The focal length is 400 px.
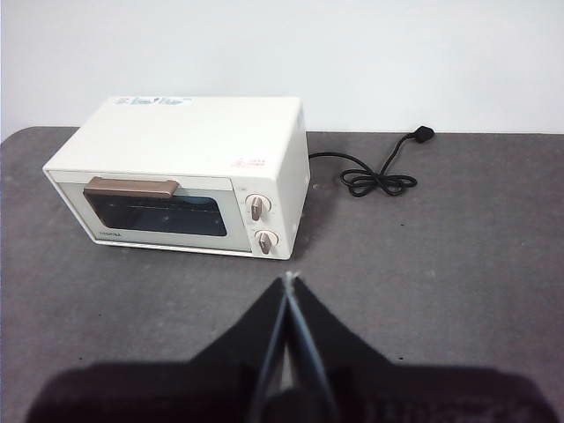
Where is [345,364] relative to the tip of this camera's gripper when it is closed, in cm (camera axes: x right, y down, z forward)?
(1.1, 0.4, -5.7)

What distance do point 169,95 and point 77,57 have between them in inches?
8.28

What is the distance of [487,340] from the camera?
1.811 feet

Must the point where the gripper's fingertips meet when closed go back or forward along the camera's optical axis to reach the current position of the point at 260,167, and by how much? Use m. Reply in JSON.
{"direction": "forward", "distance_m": 0.397}

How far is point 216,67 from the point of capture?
2.831 ft

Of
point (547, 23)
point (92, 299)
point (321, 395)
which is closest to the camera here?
point (321, 395)

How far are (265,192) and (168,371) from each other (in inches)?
19.13

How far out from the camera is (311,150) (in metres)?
0.90

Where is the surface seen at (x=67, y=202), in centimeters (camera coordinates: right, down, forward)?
(-35.3, -1.3, 63.5)

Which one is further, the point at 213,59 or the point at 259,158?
the point at 213,59

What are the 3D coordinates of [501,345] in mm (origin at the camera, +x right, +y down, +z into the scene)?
(291, 185, 546)

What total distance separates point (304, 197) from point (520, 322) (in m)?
0.39

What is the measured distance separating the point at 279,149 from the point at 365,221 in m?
0.25

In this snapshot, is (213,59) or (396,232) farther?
(213,59)

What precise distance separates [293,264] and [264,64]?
0.44m

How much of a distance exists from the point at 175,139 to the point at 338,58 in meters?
0.40

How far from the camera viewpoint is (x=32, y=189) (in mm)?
867

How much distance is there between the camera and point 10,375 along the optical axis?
571 millimetres

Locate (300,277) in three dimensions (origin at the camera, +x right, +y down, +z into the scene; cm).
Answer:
(1.8, 11.0, 65.3)

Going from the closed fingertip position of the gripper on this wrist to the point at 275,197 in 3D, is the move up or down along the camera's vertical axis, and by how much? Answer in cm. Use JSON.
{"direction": "up", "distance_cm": 4.3}

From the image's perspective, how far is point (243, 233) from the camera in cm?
61.3

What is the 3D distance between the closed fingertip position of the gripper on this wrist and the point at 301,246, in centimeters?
56.7

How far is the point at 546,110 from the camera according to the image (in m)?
0.82

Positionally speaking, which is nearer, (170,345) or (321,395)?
(321,395)

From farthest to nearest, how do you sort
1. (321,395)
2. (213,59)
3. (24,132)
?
(24,132)
(213,59)
(321,395)

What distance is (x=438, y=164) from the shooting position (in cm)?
82.3

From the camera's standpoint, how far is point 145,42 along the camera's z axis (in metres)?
0.84
